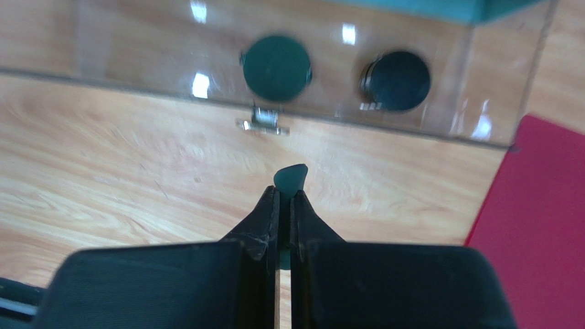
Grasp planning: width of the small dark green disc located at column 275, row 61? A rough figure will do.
That'd be about 0.05 m.
